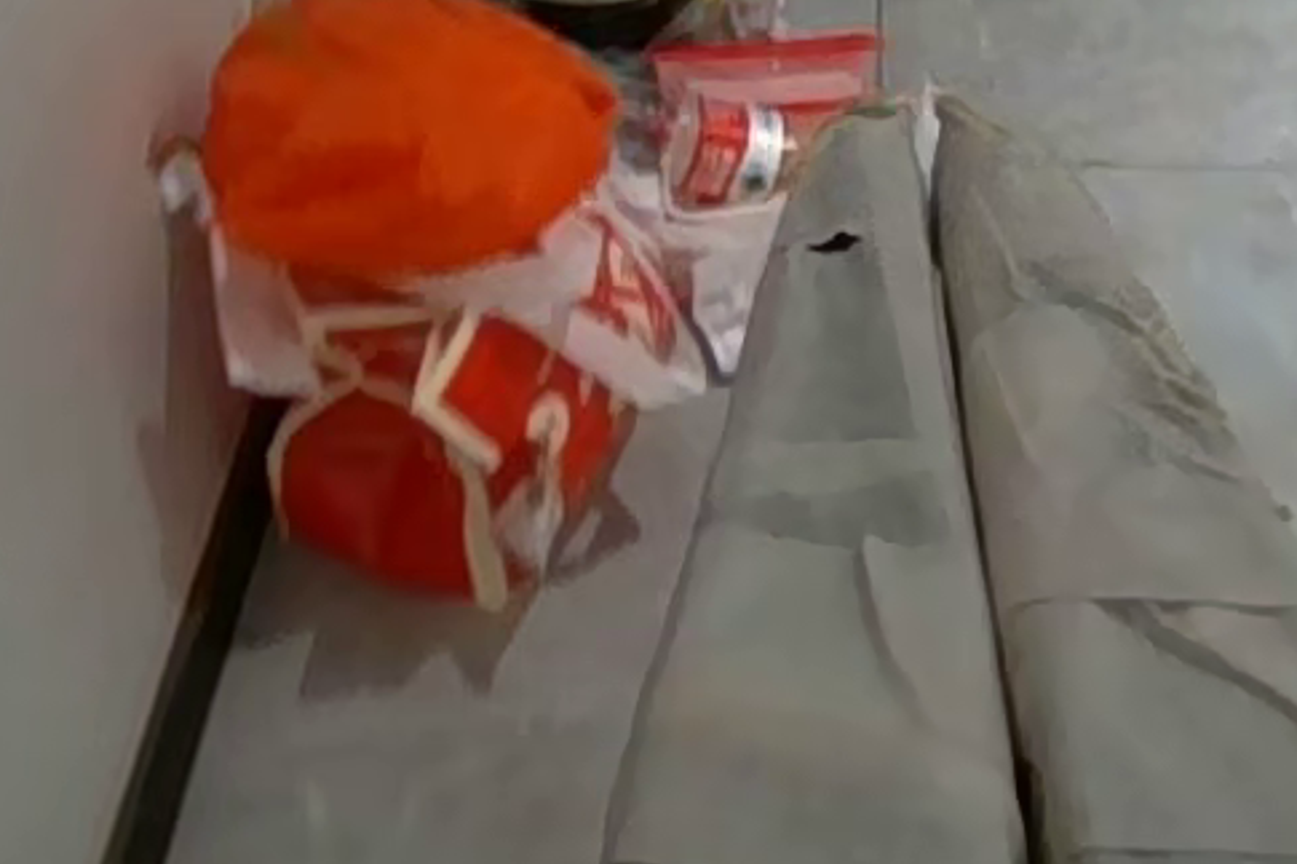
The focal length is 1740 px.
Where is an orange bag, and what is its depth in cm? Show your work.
Pixel: (405, 137)
Opposite edges: (212, 92), (597, 176)
Span in the image = sqrt((597 - 212)**2 + (176 - 92)**2) = 394 px
Real span ~ 19.0 cm
Distance = focal length * real span / span in the image = 1740 * 19.0 / 394 = 83.9 cm
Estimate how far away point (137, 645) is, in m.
0.854
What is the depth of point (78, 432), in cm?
78.6
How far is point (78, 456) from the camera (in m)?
0.787
